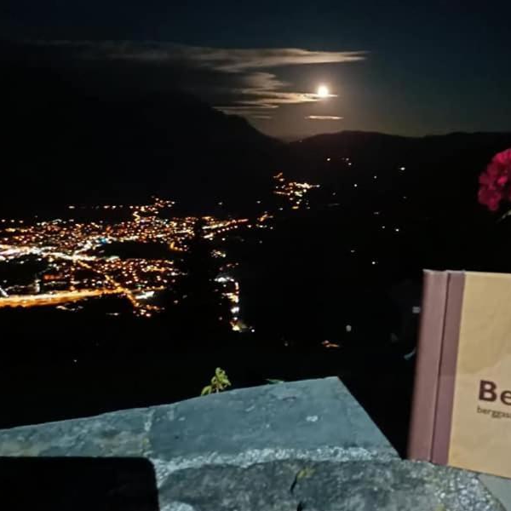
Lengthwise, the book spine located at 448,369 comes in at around 8 in.
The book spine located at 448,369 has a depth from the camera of 29 in.
